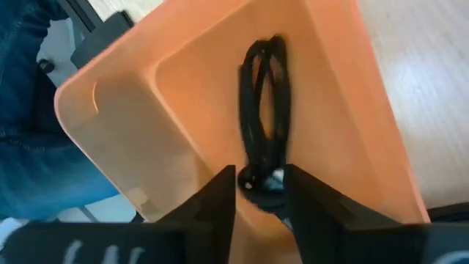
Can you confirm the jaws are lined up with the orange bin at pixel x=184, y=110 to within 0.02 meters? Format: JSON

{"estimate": false}

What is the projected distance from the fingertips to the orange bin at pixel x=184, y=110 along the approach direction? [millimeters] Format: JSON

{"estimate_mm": 68}

